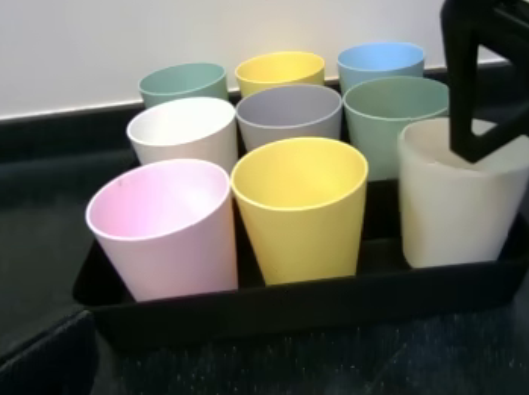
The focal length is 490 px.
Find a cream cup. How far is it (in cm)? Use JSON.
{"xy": [466, 209], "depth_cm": 24.6}
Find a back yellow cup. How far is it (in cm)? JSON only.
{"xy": [281, 70], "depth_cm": 42.7}
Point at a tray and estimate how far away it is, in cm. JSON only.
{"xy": [282, 306], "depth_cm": 25.9}
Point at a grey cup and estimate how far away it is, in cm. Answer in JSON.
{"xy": [288, 114], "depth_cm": 36.3}
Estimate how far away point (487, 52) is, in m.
0.471
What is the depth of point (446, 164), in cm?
25.8
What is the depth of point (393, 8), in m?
0.453
